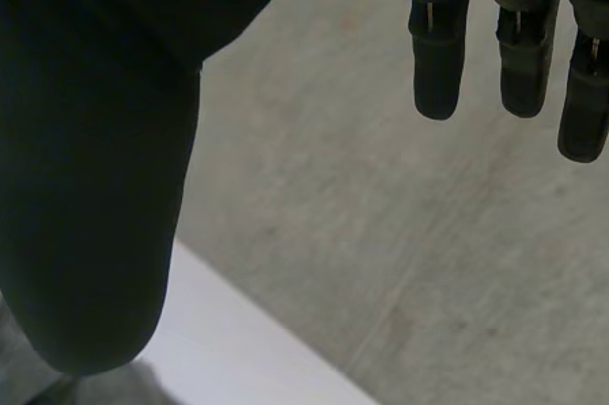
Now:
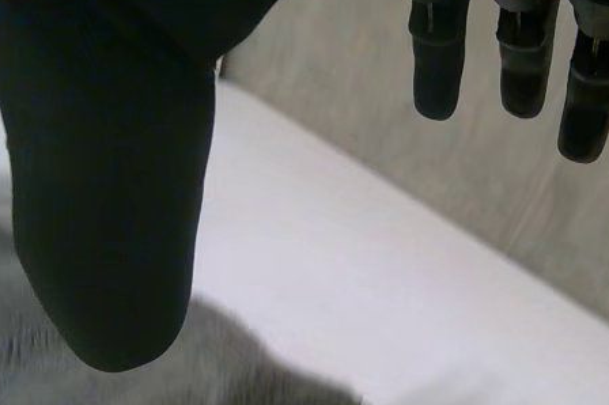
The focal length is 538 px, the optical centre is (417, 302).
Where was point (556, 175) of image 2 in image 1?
[389, 319]
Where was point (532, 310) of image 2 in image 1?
out of view
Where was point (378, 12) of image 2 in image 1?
[249, 154]
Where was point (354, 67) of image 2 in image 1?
[220, 195]
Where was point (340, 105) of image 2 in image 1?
[203, 225]
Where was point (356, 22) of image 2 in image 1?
[228, 158]
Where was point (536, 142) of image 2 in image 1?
[374, 288]
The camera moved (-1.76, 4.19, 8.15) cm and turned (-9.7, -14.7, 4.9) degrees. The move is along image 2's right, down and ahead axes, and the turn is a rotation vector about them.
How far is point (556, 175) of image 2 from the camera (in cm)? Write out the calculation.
Same point in image 1: (389, 319)
Lens distortion: small
Corrected for the turn = (389, 319) rotated by (9.7, 14.7, -4.9) degrees = (527, 223)
Shift in y = 223 − 175 = 48 px
Pixels from centre = 223 − 302 = -79 px
Depth = (focal length × move down − pixels from centre × move ahead) / shift = (538 × 4.19 − (-79) × 8.15) / 48 = (2254.22 − (-643.85)) / 48 = 2898.07 / 48 = 60.4 cm
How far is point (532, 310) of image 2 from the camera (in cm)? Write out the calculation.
Same point in image 1: out of view, so can't triangulate
Depth ≈ 53.7 cm
